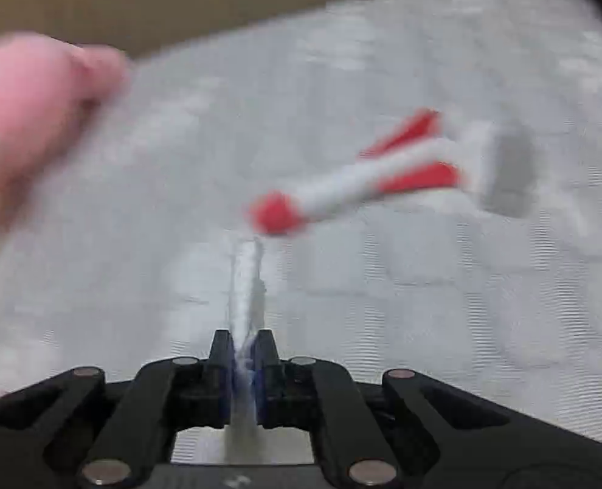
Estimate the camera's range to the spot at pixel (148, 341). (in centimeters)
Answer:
34.8 centimeters.
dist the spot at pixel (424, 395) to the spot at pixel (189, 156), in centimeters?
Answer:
45.9 centimeters.
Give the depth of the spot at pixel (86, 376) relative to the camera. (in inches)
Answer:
3.2 inches.
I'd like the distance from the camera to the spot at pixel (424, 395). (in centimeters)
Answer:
8.4 centimeters.
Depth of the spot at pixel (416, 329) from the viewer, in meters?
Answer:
0.293 meters.
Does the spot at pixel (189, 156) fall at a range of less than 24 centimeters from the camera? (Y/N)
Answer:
N.
